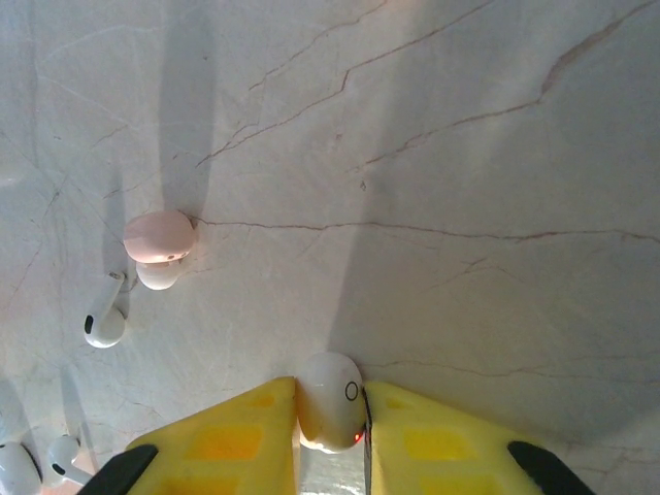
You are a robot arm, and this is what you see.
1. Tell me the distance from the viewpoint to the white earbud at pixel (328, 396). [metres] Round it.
Roughly 0.08 metres from the viewpoint.
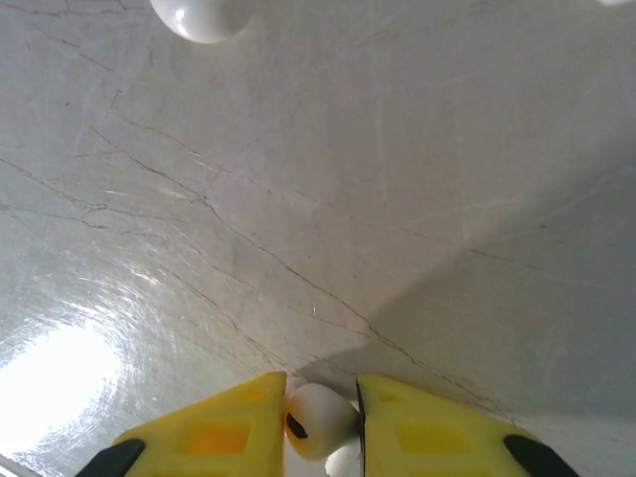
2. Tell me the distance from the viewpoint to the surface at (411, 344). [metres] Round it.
Roughly 0.08 metres from the viewpoint.
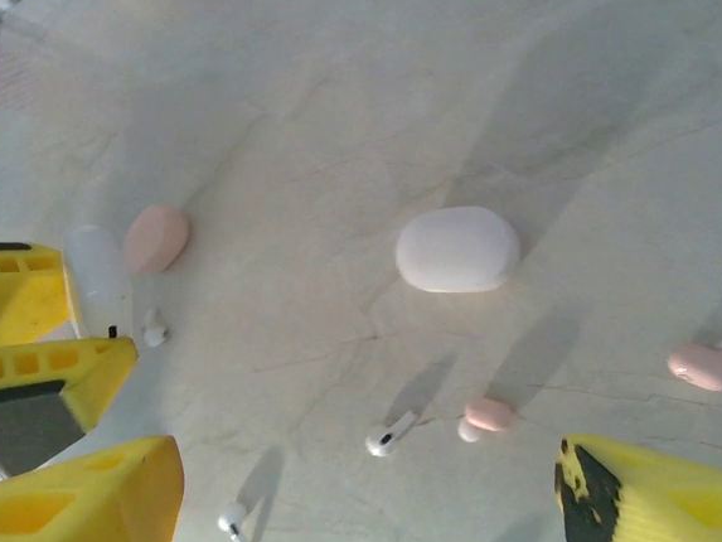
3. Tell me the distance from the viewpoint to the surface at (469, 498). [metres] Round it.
Roughly 0.24 metres from the viewpoint.
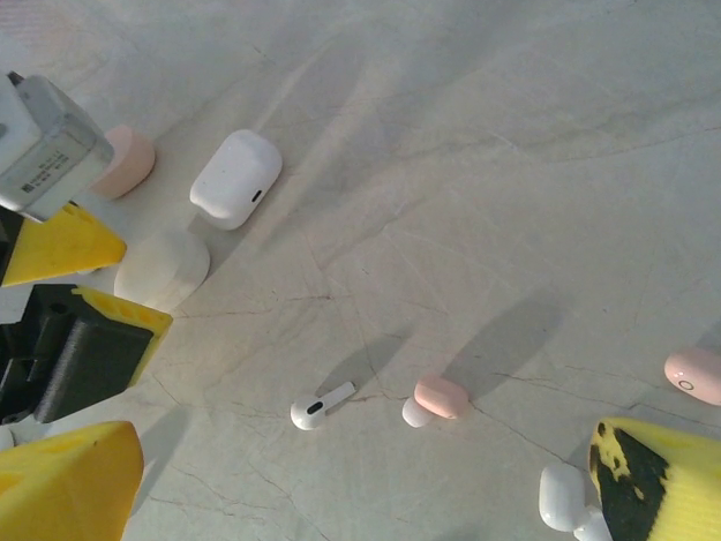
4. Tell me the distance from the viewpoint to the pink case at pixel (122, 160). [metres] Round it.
Roughly 0.31 metres from the viewpoint.
